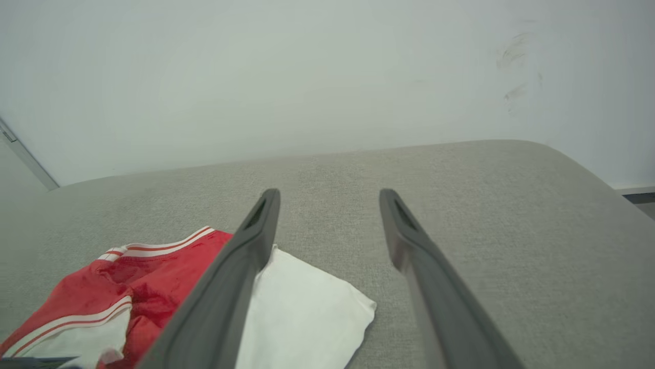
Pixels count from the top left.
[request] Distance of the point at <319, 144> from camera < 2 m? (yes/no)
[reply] yes
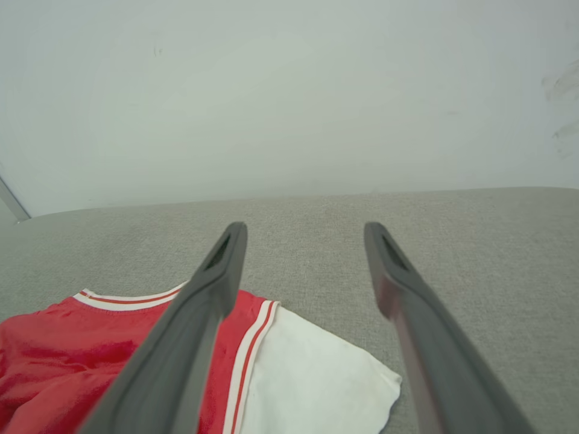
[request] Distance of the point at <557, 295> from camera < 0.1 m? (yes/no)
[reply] no
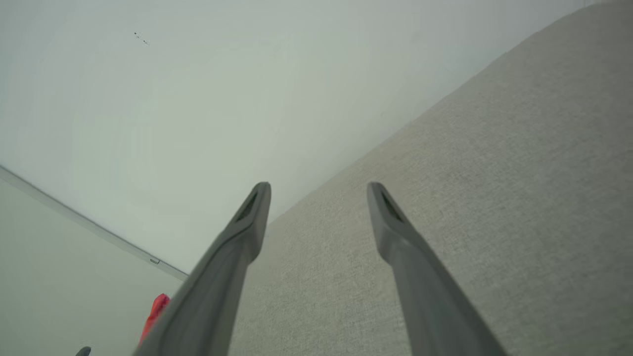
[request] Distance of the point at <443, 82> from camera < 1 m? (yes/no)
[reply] yes
